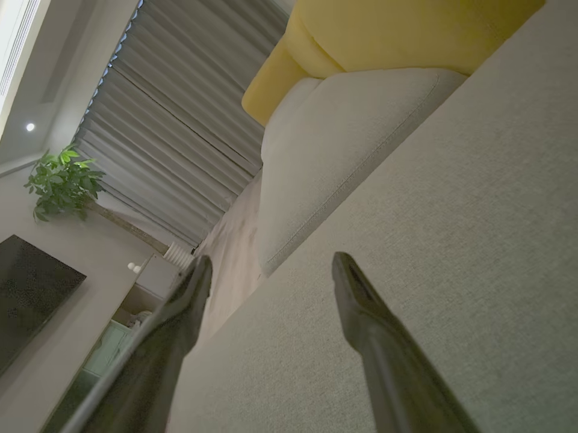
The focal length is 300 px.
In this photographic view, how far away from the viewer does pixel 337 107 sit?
860 millimetres

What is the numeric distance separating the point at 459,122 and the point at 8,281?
3089 millimetres

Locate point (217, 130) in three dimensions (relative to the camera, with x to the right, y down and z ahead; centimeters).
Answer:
(-87.8, -105.3, 368.3)

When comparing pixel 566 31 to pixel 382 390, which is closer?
pixel 382 390

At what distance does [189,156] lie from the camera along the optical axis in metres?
3.786

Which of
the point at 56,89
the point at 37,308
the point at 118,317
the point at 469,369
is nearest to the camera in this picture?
the point at 469,369

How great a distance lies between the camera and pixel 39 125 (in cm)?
329.7

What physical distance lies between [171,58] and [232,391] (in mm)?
3818

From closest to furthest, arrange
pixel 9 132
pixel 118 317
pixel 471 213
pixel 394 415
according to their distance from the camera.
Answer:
pixel 394 415 → pixel 471 213 → pixel 118 317 → pixel 9 132

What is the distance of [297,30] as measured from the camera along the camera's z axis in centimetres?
152.4

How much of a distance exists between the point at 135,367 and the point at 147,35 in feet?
13.336

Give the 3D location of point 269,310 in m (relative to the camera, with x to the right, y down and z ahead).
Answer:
(-0.026, 0.126, 0.390)

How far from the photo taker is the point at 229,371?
37.1cm

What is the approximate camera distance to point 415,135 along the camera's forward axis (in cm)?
39.4

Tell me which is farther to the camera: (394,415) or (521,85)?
(521,85)

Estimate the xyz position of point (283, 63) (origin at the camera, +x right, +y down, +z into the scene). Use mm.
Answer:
(-49, -1303, 2641)

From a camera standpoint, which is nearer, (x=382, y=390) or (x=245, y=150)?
(x=382, y=390)

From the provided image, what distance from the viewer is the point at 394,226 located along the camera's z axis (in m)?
0.290

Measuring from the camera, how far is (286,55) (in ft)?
8.498

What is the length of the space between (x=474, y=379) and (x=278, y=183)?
2.471 ft

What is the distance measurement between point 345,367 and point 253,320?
0.696ft

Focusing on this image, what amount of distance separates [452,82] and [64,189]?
361.2cm

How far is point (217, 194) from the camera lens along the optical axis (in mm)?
3997
